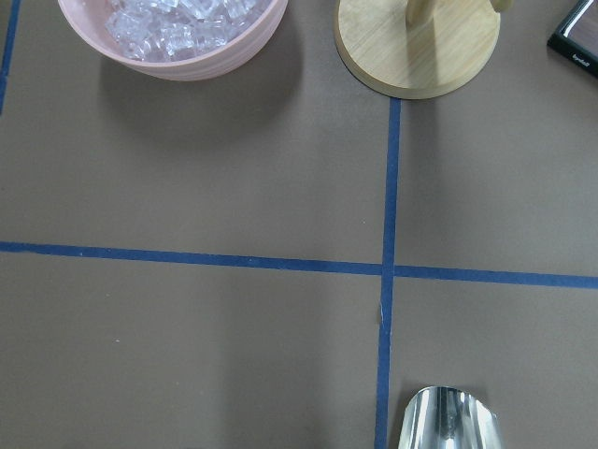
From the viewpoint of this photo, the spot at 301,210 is 15.7 inches away.
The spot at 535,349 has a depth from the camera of 14.3 inches.
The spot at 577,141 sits 15.0 inches from the camera.
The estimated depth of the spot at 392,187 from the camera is 15.4 inches.
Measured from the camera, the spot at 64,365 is 15.9 inches away.
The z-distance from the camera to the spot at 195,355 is 15.4 inches.
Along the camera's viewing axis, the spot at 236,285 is 15.6 inches out.
